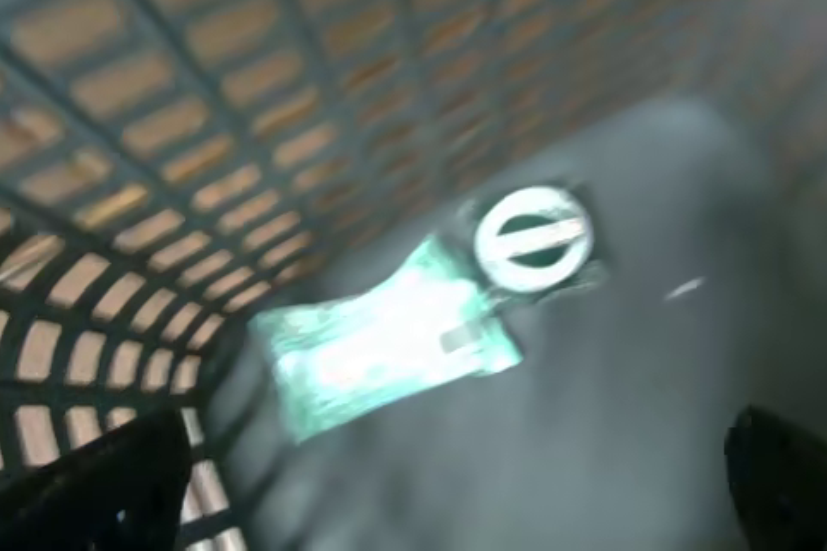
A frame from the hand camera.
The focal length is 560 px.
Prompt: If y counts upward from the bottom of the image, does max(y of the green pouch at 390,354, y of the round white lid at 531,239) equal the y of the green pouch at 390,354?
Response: No.

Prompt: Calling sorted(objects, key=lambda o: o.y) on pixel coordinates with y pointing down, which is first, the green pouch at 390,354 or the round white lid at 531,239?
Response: The round white lid.

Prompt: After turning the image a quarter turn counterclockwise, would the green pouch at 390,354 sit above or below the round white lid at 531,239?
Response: Below.

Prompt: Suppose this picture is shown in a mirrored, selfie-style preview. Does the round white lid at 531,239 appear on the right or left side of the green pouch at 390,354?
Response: Left.

